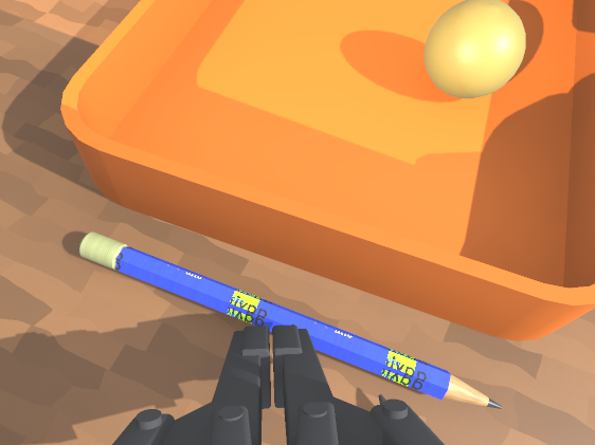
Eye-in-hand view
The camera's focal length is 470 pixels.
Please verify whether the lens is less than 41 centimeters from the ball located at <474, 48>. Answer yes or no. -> Yes.
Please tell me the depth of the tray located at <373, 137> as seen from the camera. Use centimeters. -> 19.8 centimeters.
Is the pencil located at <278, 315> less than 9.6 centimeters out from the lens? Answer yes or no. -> No.
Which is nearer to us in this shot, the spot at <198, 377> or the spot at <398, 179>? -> The spot at <198, 377>.
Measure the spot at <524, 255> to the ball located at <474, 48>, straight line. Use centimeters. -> 8.1 centimeters.
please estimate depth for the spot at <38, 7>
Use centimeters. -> 23.0 centimeters.
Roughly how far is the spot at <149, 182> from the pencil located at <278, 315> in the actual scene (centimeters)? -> 6.0 centimeters.
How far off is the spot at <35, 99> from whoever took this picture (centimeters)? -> 19.8 centimeters.
